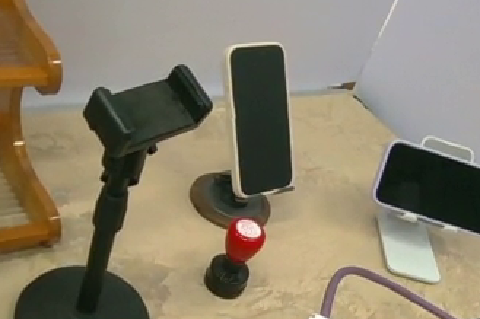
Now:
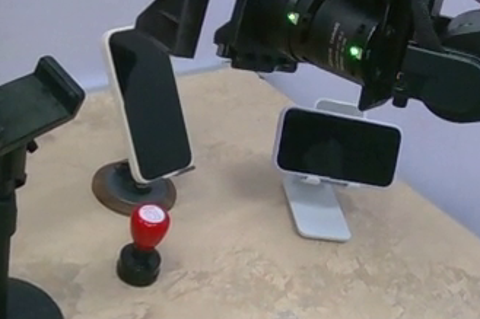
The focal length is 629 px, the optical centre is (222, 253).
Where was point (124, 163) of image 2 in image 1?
[225, 175]
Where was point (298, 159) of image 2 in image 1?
[397, 194]
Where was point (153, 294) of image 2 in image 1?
[237, 308]
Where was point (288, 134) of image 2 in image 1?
[391, 168]
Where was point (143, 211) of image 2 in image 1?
[240, 225]
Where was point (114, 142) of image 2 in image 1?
[216, 152]
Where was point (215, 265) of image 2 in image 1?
[300, 288]
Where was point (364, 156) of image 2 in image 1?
[465, 200]
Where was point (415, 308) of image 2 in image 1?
out of view
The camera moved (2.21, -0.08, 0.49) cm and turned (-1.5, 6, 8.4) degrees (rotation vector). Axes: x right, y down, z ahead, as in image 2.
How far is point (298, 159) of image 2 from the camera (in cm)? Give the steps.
In image 1: (397, 194)
Lens distortion: small
Without the rotation = (397, 194) rotated by (1.5, -6, -8.4) degrees = (317, 159)
Disparity in x = 317 - 298 = 19 px
Pixels from centre = 317 - 222 = 95 px
Depth = (focal length · move right - pixels from centre · move ahead) / disparity = (629 · 2.21 - 95 · 0.49) / 19 = (1390.09 - 46.55) / 19 = 1343.54 / 19 = 70.7 cm
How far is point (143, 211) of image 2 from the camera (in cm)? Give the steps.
In image 1: (240, 225)
Lens distortion: small
Without the rotation = (240, 225) rotated by (1.5, -6, -8.4) degrees = (169, 211)
Disparity in x = 169 - 143 = 26 px
Pixels from centre = 169 - 222 = -53 px
Depth = (focal length · move right - pixels from centre · move ahead) / disparity = (629 · 2.21 - (-53) · 0.49) / 26 = (1390.09 - (-25.97)) / 26 = 1416.06 / 26 = 54.5 cm
